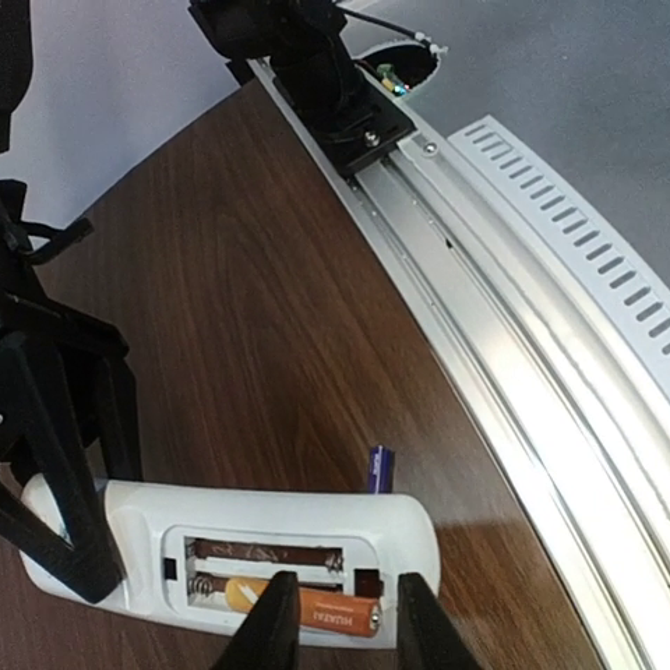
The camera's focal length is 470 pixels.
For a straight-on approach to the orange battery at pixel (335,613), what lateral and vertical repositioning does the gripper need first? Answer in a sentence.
In its own frame, the gripper should go toward the orange battery at pixel (335,613) by 3 millimeters to the left and 14 millimeters down.
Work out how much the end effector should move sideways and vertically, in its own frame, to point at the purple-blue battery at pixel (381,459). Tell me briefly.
You'd move 18 millimeters to the right and 62 millimeters down.
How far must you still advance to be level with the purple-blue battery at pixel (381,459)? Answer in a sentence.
Moving straight along its axis, the tool tip reaches the level of the purple-blue battery at pixel (381,459) after 128 millimeters.
